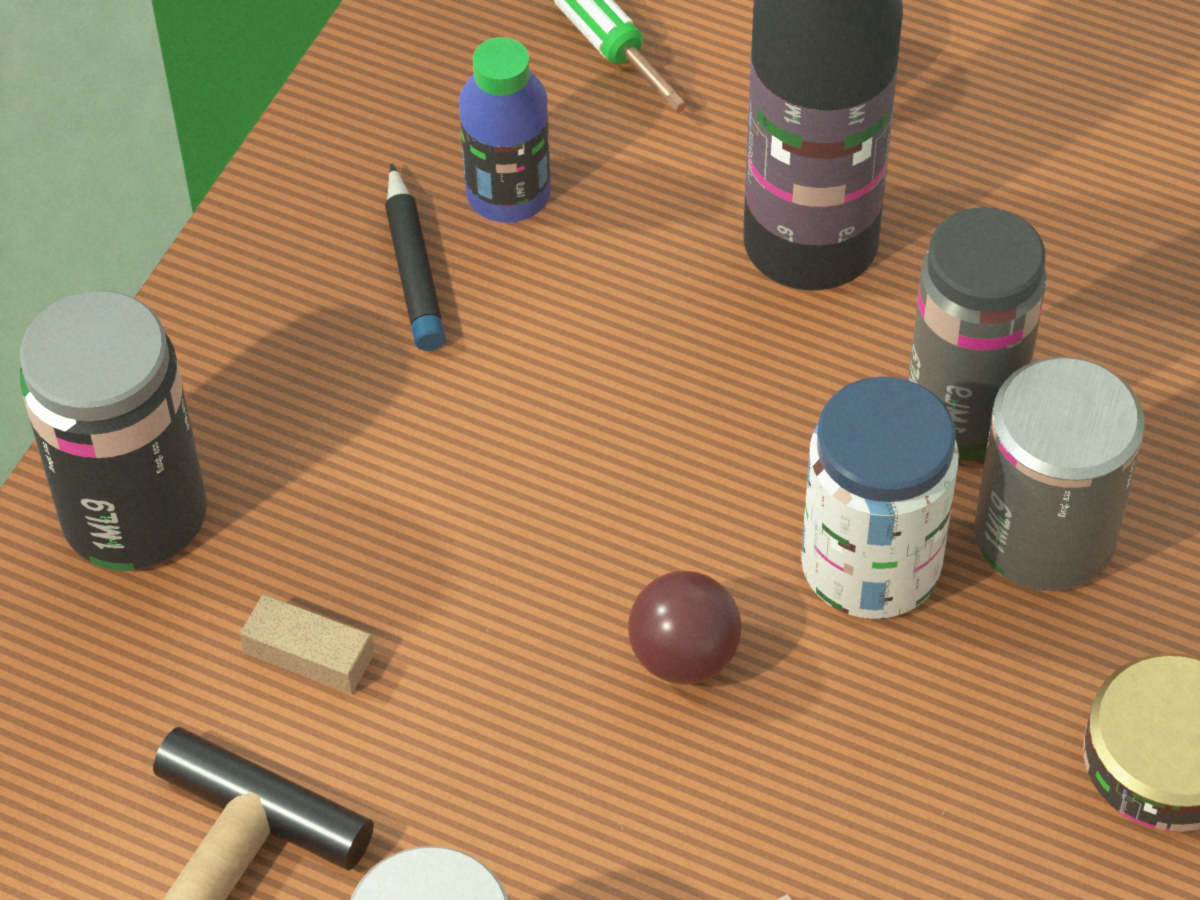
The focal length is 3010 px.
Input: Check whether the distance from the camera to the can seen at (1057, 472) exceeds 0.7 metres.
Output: yep
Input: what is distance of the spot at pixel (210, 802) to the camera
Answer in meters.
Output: approximately 1.47 metres
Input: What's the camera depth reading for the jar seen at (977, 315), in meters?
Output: approximately 1.49 metres
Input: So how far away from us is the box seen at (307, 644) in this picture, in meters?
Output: approximately 1.51 metres
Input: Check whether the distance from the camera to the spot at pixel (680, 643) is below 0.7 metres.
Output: nope
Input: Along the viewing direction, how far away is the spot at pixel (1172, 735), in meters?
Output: approximately 1.46 metres
